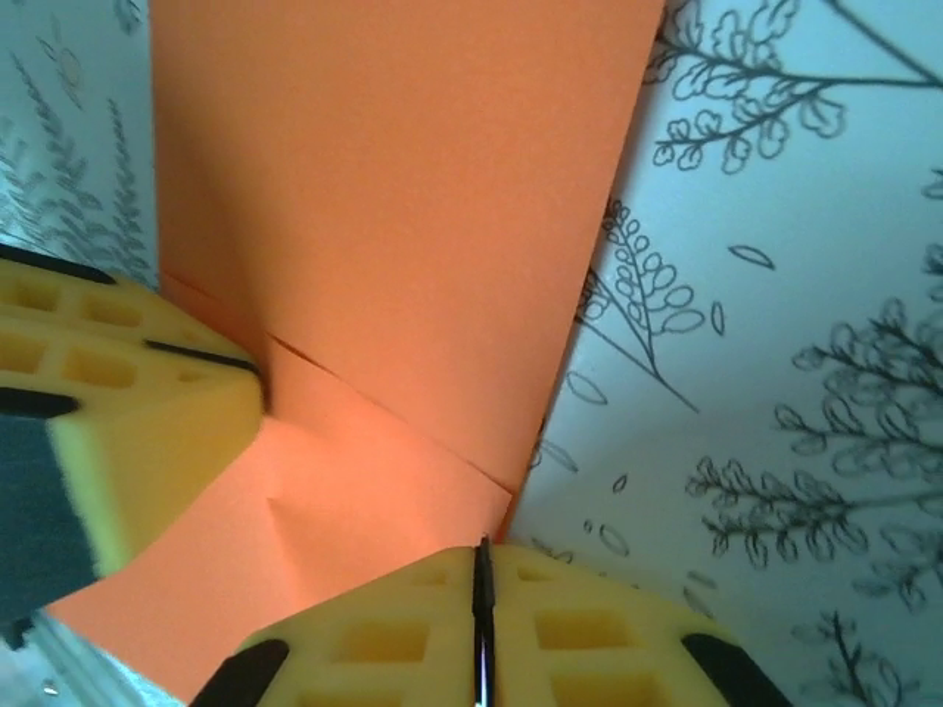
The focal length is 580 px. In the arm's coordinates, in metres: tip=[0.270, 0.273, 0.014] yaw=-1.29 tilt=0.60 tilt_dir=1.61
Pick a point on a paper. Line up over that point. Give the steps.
Paper: pixel (738, 460)
Where the gripper would land: (498, 555)
Error right in the picture ≈ 0.035 m
Error up in the picture ≈ 0.027 m
Picture right, in the arm's axes = (cos(yaw), sin(yaw)) = (cos(-1.29), sin(-1.29)) = (0.277, -0.961)
Picture up, in the arm's axes = (-sin(yaw), cos(yaw)) = (0.961, 0.277)
Move = error right * picture right + error up * picture up = 0.035 * (0.277, -0.961) + 0.027 * (0.961, 0.277) = (0.036, -0.026) m
Goal = tip + move = (0.270, 0.273) + (0.036, -0.026) = (0.306, 0.247) m
Distance to move = sqrt(0.036^2 + (-0.026)^2) = 0.044 m
Already lined up (within 0.02 m)? 0.044 >= 0.02, so no
